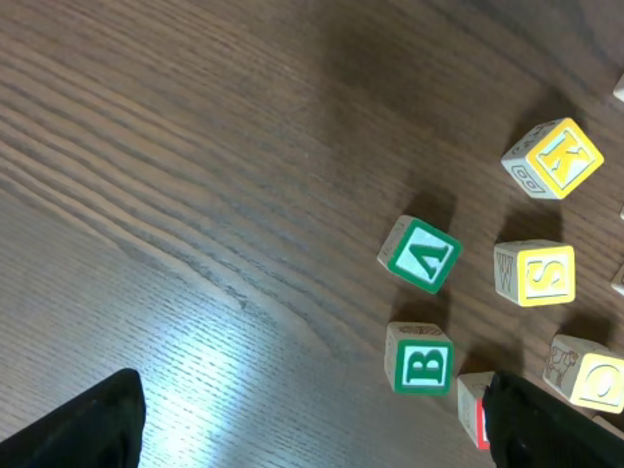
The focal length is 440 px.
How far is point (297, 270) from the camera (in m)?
0.254
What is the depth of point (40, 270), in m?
0.254
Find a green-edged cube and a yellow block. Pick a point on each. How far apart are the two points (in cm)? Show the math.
Green-edged cube: pixel (419, 253), depth ≈ 22.3 cm
Yellow block: pixel (607, 373), depth ≈ 23.1 cm
Gap across the image ≈ 12.2 cm
Depth gap = 23.1 - 22.3 = 0.8 cm
Total distance = √(gap across the image² + depth gap²) = √(12.2² + 0.8²) = 12.2 cm
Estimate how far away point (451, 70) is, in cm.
24.1
